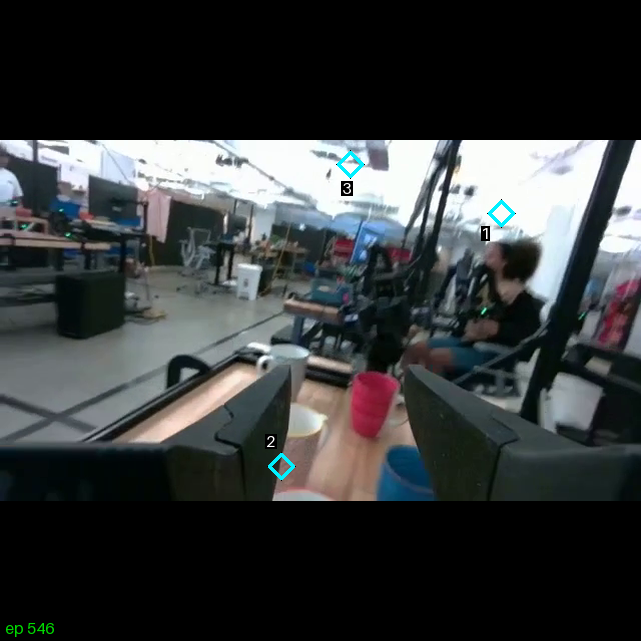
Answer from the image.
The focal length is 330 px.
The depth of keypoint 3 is 5.10 m.
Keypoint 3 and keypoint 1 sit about 2.36 m from each other.
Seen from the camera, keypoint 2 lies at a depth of 0.41 m.
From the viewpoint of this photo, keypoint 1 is 4.49 m away.
